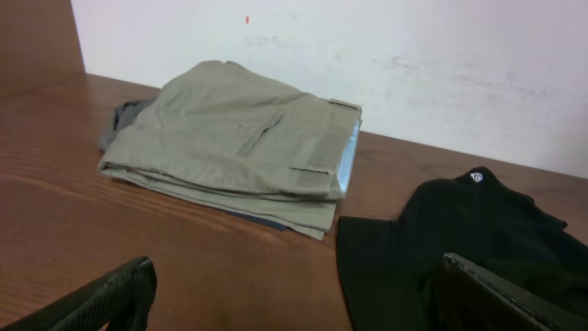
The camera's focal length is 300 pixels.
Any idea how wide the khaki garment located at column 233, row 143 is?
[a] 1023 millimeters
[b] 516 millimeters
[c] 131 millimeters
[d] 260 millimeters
[d] 260 millimeters

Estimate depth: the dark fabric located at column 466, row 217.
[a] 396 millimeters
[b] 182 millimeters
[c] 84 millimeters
[a] 396 millimeters

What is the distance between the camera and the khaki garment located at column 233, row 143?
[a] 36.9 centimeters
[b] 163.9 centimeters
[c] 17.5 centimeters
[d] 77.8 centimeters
[a] 36.9 centimeters

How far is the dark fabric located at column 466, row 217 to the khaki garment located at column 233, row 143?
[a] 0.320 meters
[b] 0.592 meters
[a] 0.320 meters

